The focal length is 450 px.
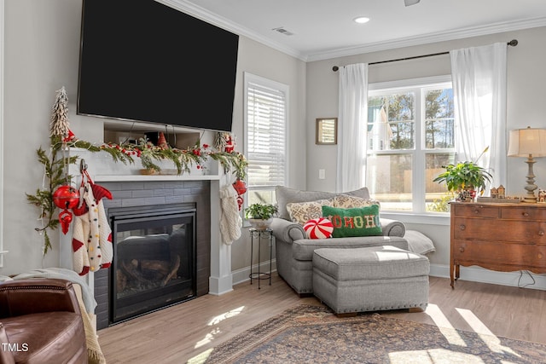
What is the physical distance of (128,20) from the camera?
3174 millimetres

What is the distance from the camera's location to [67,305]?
2.18 meters

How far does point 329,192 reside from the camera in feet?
18.1

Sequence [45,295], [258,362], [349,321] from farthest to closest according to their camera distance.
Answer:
[349,321] > [258,362] > [45,295]

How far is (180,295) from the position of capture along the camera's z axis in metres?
3.90

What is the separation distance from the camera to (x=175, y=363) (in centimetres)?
264

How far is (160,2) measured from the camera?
12.0 feet

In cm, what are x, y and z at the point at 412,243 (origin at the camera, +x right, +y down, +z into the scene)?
(140, 62, 456)

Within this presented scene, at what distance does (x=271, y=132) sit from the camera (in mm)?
5070

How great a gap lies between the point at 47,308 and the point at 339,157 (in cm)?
381

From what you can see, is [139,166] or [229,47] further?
[229,47]

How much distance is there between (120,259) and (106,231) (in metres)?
0.50

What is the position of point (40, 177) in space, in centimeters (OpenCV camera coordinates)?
(-148, -3, 289)

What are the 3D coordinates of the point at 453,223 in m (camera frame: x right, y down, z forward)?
(1.71, 0.40, 4.30)

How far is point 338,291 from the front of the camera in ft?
11.2

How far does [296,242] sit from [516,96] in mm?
2581

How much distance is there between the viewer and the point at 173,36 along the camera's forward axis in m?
3.54

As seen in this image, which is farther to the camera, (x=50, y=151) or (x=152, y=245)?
(x=152, y=245)

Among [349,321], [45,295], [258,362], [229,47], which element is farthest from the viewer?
[229,47]

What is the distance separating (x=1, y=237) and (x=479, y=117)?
4203 mm

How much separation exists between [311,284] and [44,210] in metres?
2.23

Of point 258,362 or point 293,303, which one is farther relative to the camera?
point 293,303

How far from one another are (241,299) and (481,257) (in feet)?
7.32
